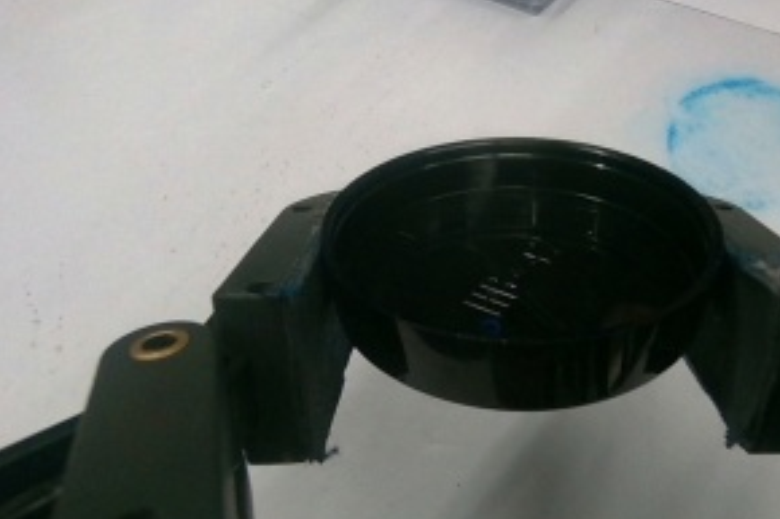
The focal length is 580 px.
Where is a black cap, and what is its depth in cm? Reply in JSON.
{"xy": [523, 275], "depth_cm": 10.2}
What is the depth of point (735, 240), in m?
0.089
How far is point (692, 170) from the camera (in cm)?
16.3
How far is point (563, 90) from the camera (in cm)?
18.8
